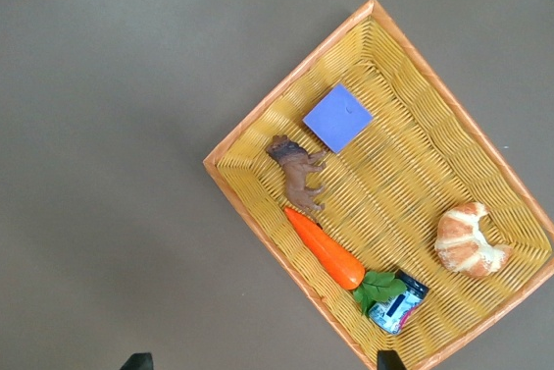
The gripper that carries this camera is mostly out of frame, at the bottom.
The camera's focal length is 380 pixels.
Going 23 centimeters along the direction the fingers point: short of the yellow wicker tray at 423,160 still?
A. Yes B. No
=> A
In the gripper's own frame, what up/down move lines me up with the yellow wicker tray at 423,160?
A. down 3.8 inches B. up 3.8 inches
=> B
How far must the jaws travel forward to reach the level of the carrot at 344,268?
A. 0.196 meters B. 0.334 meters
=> B
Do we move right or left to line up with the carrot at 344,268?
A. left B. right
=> B
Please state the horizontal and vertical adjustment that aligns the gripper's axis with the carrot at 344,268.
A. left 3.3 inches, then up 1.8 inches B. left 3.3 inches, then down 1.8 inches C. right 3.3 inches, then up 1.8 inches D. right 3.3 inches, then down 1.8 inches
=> D
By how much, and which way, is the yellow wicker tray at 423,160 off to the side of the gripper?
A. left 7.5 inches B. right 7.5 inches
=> B
